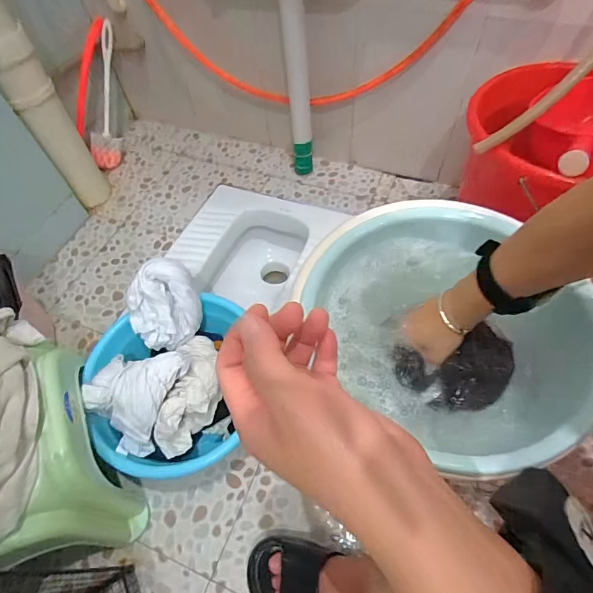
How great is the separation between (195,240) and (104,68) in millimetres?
564

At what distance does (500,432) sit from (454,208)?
294 mm

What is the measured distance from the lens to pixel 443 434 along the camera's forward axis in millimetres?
461

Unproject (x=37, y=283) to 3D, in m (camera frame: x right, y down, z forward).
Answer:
(-0.635, -0.032, 0.976)

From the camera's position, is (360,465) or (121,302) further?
(121,302)

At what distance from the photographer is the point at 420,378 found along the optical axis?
1.590 feet

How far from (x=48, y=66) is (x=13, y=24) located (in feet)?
0.90

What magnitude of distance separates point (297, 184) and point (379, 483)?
102.2 centimetres

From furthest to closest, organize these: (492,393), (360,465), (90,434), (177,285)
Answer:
(177,285) > (90,434) > (492,393) > (360,465)

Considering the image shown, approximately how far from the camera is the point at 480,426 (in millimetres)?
467

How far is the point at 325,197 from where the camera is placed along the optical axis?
1.08 meters

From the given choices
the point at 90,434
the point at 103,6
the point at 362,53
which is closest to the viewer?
the point at 90,434

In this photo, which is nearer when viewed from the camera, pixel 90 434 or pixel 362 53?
pixel 90 434

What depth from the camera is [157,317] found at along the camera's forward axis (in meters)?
0.71

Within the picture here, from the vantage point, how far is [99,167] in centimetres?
112.8

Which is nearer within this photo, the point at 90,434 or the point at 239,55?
the point at 90,434

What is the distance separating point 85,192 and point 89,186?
0.056ft

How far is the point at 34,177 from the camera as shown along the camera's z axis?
0.93 m

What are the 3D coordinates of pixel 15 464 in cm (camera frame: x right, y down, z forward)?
(-34.4, 20.5, 48.6)

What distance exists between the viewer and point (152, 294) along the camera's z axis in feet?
2.30

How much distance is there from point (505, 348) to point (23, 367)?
664mm

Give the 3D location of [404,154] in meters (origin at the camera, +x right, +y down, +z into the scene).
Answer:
(0.302, -0.398, 1.117)

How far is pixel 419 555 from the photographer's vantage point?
15.5 cm
